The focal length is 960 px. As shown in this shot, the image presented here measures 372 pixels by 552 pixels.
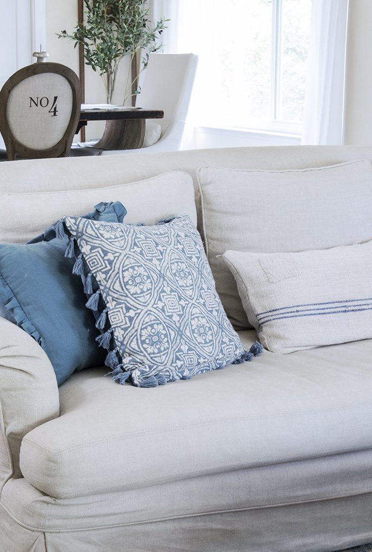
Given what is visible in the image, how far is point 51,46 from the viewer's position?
7.09m

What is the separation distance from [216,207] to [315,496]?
2.93ft

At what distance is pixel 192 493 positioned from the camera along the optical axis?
6.62 ft

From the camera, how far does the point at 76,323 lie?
2.21 m

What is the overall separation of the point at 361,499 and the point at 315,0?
3911 mm

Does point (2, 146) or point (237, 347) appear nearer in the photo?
point (237, 347)

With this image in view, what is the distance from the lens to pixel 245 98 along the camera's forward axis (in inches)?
262

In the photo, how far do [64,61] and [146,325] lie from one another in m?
5.30

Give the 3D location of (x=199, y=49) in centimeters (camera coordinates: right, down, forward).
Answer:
(9, -161, 685)

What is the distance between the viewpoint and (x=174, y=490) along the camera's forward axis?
200 centimetres

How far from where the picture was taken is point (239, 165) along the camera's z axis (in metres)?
2.92

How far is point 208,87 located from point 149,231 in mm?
4703

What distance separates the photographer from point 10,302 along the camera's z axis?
85.0 inches

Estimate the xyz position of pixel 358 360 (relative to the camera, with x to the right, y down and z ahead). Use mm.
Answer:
(424, 208, 2367)

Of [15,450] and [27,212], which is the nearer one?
[15,450]

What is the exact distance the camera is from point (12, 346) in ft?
6.48

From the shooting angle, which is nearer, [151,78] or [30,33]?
[151,78]

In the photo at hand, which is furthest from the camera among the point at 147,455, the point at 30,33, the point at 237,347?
the point at 30,33

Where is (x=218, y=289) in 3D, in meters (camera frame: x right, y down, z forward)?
(0.09, 0.04, 2.69)

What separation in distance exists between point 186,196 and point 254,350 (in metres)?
0.48

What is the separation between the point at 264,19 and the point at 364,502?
4.70m

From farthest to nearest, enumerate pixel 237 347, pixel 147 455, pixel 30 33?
pixel 30 33
pixel 237 347
pixel 147 455

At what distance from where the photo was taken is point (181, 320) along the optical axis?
2.25 metres
